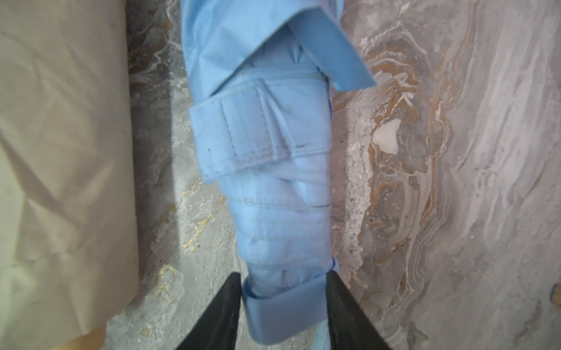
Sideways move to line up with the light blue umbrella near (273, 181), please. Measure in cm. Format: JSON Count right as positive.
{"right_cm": -0.4}
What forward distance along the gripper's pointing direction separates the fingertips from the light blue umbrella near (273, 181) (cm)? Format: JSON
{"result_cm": 1.1}
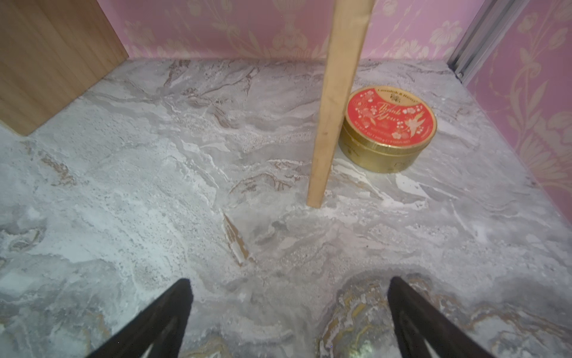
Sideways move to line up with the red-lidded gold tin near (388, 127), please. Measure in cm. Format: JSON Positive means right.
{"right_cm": 10.4}
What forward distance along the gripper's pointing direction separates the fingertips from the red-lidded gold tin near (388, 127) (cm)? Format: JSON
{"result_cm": 14.6}
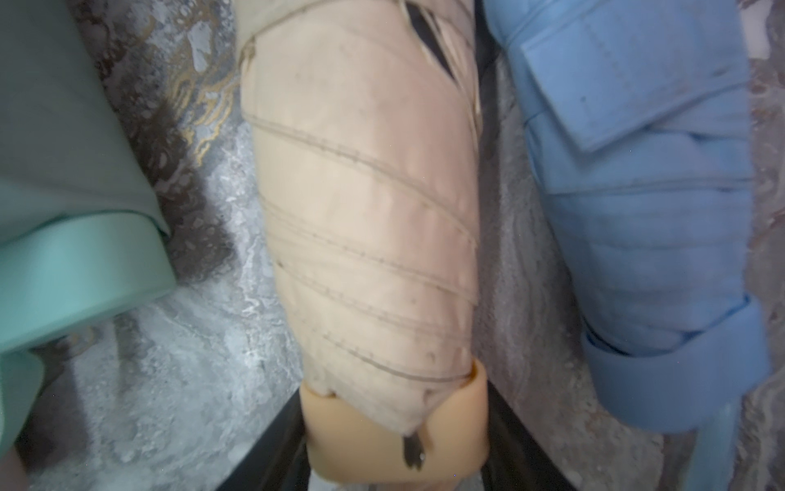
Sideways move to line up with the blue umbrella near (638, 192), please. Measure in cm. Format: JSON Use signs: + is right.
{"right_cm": 5.7}
